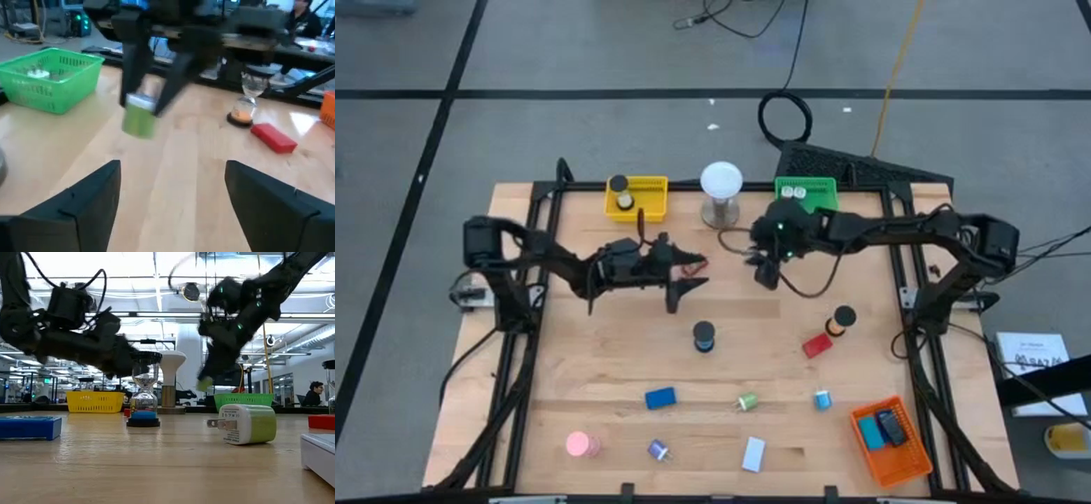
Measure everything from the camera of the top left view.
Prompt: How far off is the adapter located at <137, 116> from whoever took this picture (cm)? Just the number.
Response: 20.4

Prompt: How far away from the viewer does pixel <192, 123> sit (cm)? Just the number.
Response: 37.5

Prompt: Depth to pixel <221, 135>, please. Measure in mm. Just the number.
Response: 357

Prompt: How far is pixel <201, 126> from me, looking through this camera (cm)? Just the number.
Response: 37.3

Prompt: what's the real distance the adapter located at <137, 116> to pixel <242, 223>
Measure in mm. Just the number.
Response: 133

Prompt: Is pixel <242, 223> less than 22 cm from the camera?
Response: yes

